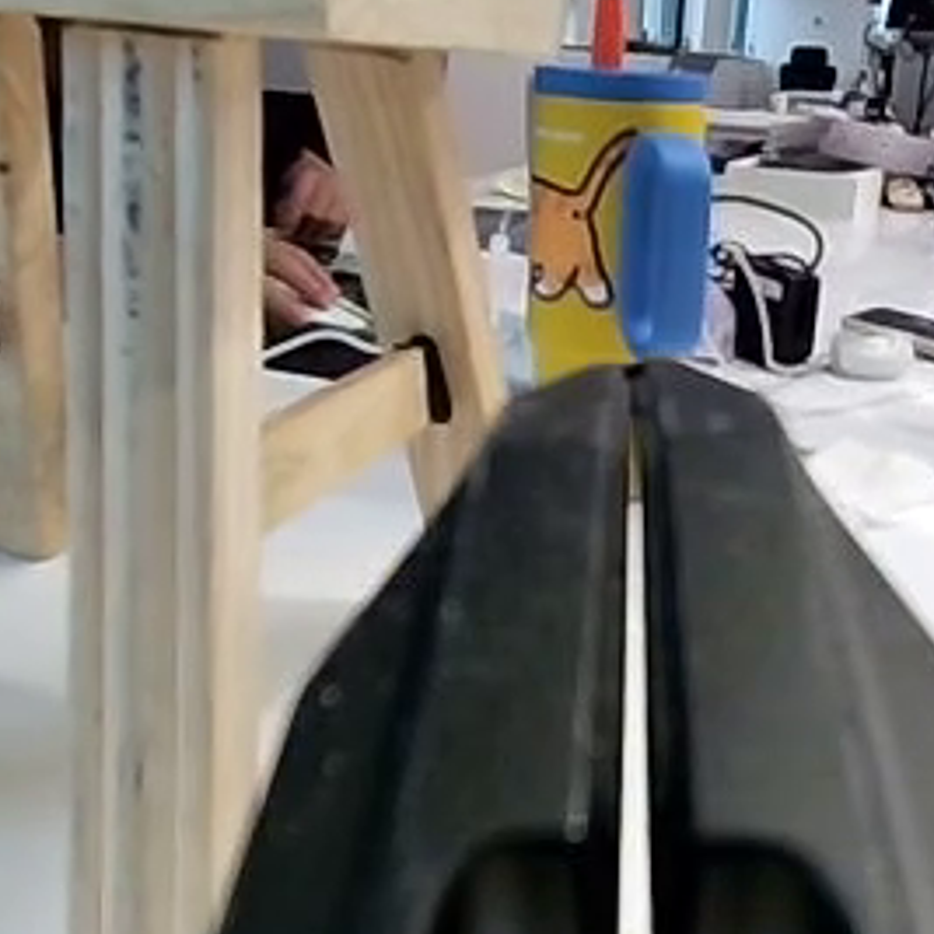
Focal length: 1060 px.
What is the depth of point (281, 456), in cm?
25.7
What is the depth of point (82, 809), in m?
0.221
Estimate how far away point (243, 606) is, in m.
0.221
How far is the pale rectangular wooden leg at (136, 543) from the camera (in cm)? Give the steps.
Actual size ≈ 3.7 cm
Opposite edges: (71, 544), (256, 542)
Size in the image = √((256 − 71)² + (544 − 542)²) = 185 px
Distance from the camera = focal length × actual size / size in the image = 1060 × 3.7 / 185 = 21.2 cm
